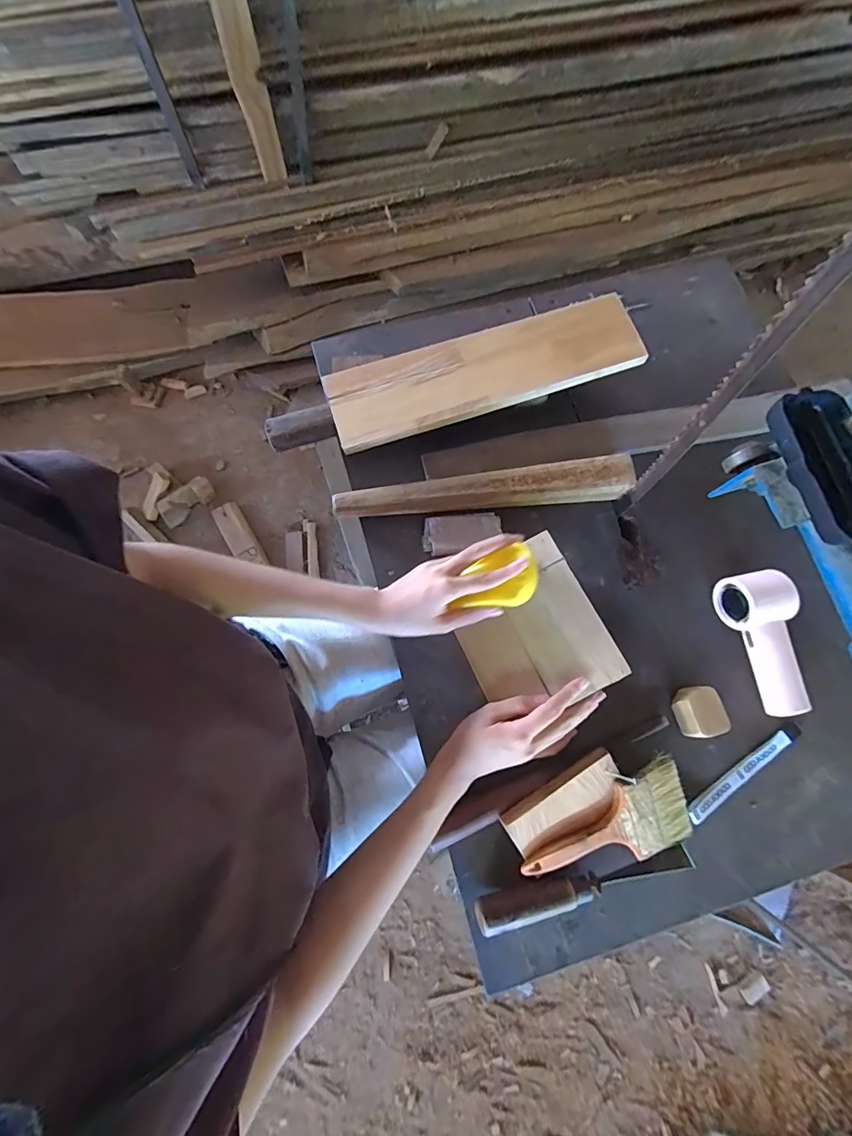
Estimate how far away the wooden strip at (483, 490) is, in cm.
55.4
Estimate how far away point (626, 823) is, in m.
0.458
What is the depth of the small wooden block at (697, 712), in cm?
50.7
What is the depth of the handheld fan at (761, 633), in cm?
52.1
